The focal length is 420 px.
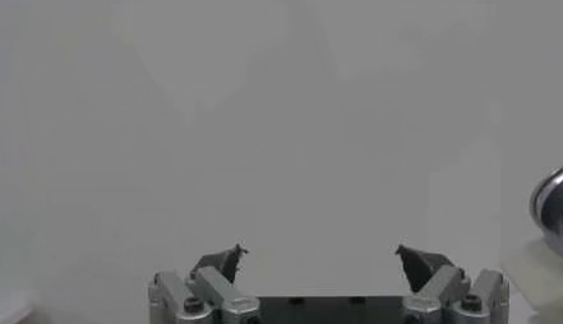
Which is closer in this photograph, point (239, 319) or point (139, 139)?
point (239, 319)

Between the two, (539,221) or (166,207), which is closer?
(539,221)

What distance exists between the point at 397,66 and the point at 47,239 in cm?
56.8

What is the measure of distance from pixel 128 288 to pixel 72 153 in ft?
0.719

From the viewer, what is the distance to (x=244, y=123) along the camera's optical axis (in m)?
0.593

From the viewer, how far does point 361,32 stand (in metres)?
0.558

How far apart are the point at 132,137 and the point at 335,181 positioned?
0.972ft

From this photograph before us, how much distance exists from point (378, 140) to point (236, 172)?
0.677 feet

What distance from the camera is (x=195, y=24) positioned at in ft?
1.876

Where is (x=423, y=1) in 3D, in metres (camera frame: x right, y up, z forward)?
(0.188, 0.211, 0.544)

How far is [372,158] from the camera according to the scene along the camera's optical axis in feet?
1.941

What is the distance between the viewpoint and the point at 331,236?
0.619 meters

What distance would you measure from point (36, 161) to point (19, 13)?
0.674ft

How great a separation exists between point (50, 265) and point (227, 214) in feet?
0.932

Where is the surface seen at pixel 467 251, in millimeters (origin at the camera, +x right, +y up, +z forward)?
(277, -133, 612)

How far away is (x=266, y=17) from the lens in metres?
0.563

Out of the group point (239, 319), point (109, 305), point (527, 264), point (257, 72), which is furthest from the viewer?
point (109, 305)

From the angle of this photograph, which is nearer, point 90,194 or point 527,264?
point 527,264

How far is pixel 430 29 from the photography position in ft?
1.806

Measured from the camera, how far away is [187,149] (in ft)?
1.985

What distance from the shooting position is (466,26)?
1.790ft

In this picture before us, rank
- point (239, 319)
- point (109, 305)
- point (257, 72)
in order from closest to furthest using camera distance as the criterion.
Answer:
1. point (239, 319)
2. point (257, 72)
3. point (109, 305)

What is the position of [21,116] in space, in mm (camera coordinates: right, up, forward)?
(-370, 64, 608)
